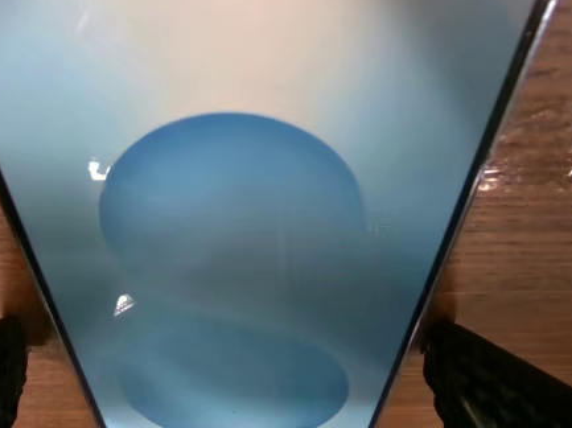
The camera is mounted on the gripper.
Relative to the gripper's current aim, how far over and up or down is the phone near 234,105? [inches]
right: 0.0 inches and up: 2.2 inches
